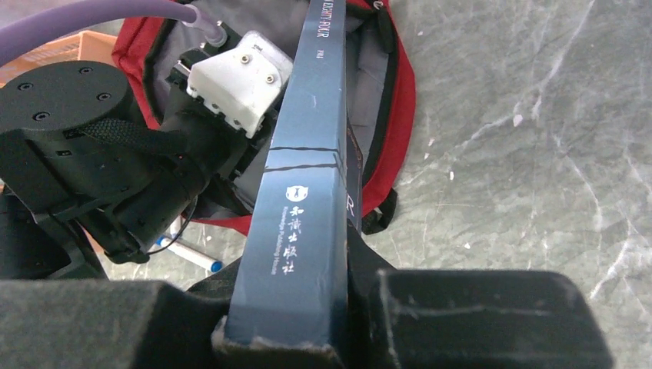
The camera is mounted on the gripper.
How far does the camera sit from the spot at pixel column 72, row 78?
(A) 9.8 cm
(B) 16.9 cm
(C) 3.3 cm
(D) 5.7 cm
(B) 16.9 cm
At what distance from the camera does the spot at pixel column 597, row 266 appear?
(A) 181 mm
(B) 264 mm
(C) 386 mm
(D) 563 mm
(B) 264 mm
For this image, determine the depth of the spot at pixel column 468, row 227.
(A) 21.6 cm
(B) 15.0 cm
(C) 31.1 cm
(C) 31.1 cm
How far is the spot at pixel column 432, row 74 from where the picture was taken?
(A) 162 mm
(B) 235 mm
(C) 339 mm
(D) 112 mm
(C) 339 mm
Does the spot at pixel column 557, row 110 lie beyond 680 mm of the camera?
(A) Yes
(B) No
(B) No
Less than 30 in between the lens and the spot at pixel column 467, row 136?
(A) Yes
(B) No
(A) Yes
